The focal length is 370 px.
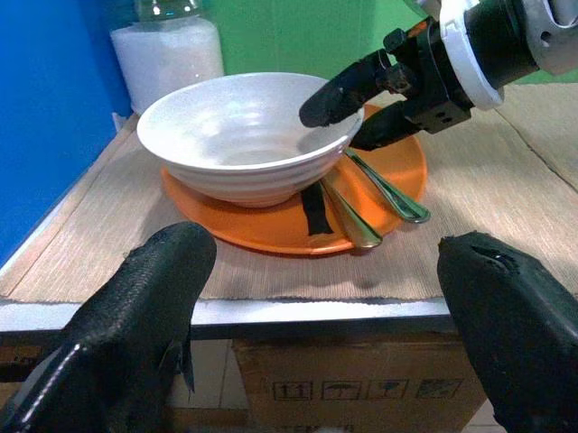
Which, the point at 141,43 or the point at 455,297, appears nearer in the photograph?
the point at 455,297

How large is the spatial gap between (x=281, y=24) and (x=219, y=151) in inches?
8.00

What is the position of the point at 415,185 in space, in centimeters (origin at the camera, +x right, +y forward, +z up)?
(9.4, 27.9, 2.4)

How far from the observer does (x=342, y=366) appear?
1.434 feet

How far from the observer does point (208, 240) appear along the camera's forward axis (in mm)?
95

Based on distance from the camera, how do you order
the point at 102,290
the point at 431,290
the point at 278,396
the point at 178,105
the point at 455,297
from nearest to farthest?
the point at 102,290, the point at 455,297, the point at 431,290, the point at 178,105, the point at 278,396

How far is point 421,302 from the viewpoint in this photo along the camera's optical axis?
0.220 m

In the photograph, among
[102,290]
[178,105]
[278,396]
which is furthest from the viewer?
[278,396]

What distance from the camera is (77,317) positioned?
0.061 m

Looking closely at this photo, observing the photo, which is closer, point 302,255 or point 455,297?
point 455,297

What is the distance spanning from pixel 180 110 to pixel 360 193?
6.31 inches

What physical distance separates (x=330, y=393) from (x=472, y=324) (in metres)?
0.473

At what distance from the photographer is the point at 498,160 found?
1.106ft

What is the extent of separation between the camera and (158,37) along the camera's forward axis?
0.348 m

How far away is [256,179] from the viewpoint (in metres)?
0.213

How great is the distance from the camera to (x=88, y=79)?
13.52 inches

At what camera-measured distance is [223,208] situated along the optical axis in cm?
27.2

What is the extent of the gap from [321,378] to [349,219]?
0.297 metres

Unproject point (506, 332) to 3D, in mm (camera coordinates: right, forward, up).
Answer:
(41, 70, -22)

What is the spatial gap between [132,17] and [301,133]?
0.207 metres

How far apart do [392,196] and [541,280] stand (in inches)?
7.75

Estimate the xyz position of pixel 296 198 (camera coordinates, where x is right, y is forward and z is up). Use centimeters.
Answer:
(0.4, 28.0, 1.4)

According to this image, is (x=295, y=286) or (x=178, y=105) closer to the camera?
(x=295, y=286)
